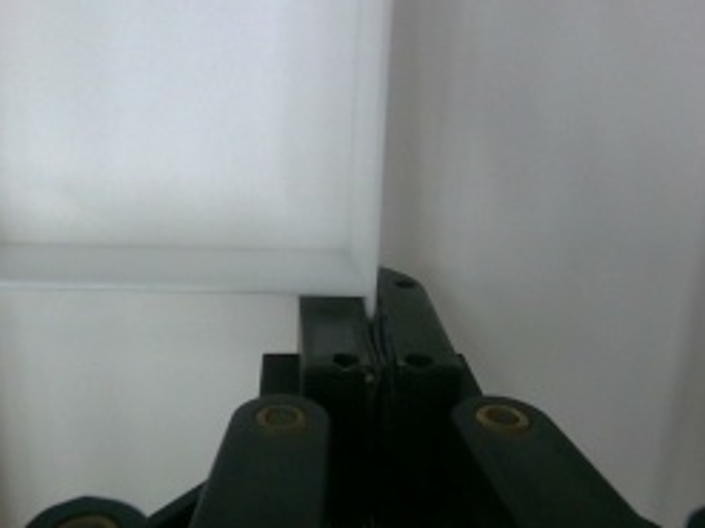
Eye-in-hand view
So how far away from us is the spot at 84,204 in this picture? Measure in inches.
~6.8 in

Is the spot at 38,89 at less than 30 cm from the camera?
Yes

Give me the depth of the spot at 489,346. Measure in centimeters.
~18.7 cm

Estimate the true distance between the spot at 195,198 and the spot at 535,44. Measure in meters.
~0.102 m

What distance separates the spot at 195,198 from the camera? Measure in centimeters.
~17.6 cm

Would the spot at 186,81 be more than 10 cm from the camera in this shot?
Yes

